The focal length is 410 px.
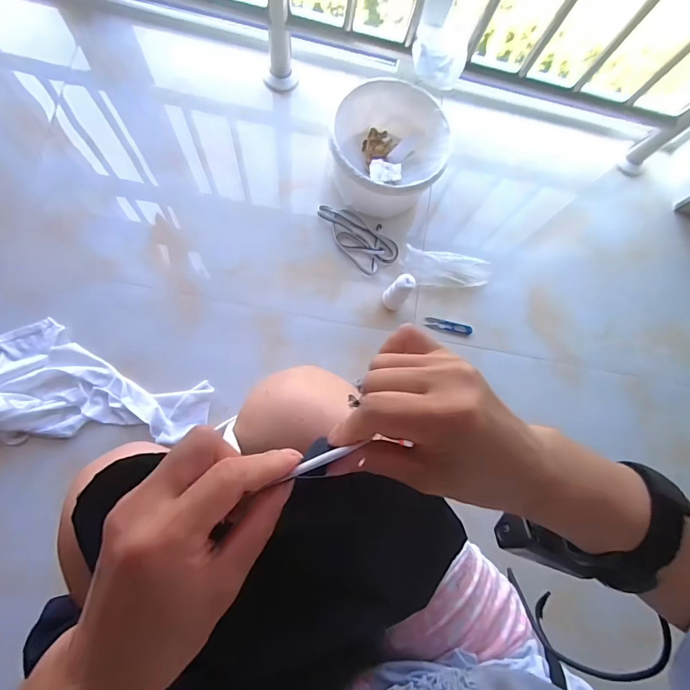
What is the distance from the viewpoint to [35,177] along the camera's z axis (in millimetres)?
851

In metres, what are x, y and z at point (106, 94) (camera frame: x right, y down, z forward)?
(-0.622, -0.654, 1.064)

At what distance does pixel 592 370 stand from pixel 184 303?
2.706 feet

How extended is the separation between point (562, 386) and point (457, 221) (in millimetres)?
539

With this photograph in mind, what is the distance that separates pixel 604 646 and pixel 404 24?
1233mm

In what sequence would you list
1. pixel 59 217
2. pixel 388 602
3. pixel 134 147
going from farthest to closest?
pixel 134 147, pixel 59 217, pixel 388 602

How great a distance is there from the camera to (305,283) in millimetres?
835

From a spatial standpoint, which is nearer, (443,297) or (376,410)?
(376,410)

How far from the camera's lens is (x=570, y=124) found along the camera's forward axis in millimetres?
925

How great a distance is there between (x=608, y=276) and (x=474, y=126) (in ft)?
1.531

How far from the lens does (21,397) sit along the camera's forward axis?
70.4 cm

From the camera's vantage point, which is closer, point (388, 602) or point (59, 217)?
point (388, 602)

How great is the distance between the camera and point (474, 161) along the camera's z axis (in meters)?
1.023

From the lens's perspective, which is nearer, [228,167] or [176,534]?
[176,534]

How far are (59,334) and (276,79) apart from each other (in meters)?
0.677

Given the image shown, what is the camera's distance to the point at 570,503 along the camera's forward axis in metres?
0.218

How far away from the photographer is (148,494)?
179 millimetres

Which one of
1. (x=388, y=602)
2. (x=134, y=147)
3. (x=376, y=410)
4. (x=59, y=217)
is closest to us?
(x=376, y=410)

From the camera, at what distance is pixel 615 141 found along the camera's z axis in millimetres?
923

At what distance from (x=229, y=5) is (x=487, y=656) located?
3.396 ft

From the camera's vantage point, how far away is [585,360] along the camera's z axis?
0.843 metres

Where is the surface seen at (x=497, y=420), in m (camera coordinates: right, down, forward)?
(0.075, 0.037, 0.200)

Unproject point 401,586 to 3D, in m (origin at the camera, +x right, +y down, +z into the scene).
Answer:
(0.044, 0.187, 0.315)
